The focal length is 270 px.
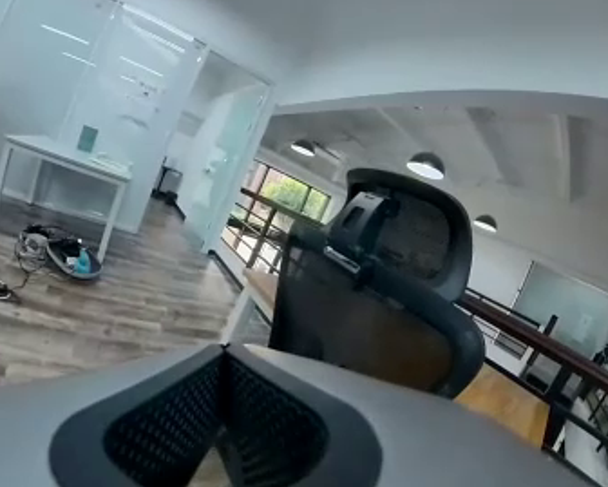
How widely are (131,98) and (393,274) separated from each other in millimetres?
3050

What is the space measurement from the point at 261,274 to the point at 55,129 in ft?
8.99

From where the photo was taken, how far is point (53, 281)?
1263mm

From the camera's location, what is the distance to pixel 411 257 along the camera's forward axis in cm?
49.4

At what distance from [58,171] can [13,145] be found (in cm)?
103.1

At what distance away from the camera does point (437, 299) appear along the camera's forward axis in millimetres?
402

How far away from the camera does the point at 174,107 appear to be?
8.394 ft

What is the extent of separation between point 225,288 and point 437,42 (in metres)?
2.85

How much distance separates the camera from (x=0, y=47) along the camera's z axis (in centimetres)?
117.7

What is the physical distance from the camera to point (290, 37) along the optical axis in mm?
3007

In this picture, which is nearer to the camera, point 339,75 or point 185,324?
point 185,324

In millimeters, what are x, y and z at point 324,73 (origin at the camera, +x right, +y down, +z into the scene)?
(306, -1810, 2689)

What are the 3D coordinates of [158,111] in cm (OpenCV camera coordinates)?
(-153.2, -144.9, 246.1)

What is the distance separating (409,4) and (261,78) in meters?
1.87

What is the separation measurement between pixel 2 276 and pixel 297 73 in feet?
11.85

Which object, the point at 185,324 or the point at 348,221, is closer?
the point at 348,221

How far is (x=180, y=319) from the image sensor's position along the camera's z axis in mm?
1788

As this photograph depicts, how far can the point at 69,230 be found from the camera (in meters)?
1.95

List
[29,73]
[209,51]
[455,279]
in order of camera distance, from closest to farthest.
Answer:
[455,279] → [29,73] → [209,51]

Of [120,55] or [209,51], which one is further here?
[209,51]

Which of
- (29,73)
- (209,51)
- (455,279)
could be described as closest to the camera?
(455,279)

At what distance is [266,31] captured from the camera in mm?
2814

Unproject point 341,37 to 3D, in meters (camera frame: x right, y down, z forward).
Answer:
(0.527, -2.204, 2.580)
